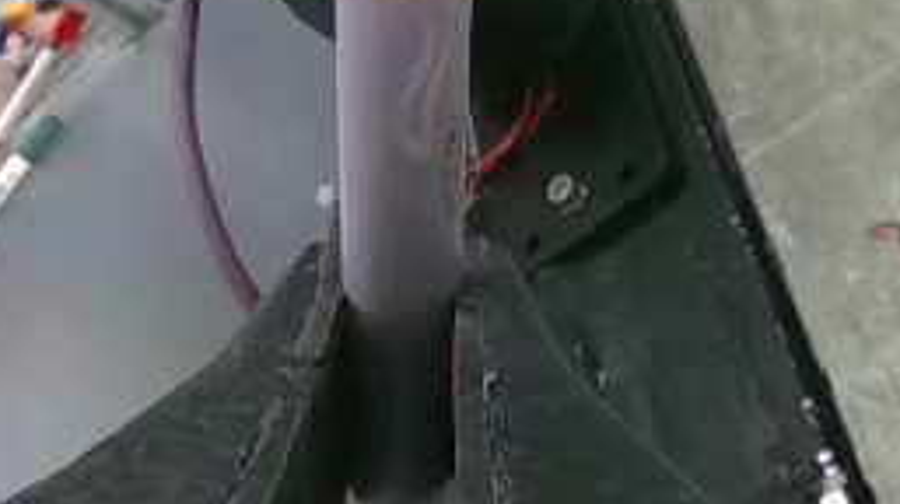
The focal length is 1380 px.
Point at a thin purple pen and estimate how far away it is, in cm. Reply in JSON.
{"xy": [400, 50], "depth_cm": 11.0}
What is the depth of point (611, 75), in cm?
45.8
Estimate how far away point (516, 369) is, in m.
0.105
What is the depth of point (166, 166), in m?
0.693
